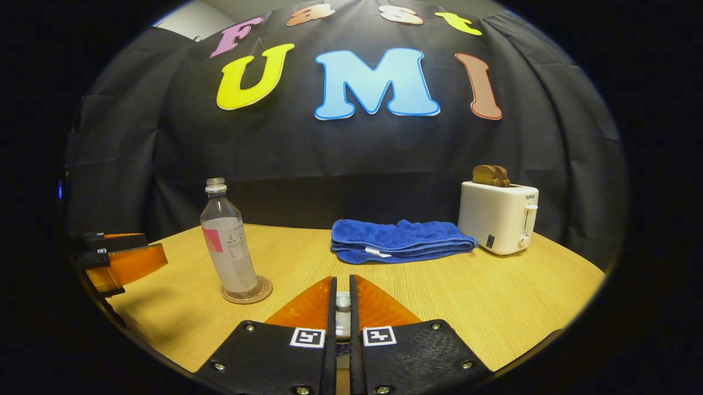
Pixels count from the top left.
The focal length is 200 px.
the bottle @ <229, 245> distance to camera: 8.0 inches
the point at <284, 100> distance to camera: 21.3 inches
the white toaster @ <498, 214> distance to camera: 12.4 inches
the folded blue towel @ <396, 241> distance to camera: 16.1 inches
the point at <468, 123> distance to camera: 19.3 inches
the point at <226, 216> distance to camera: 8.0 inches
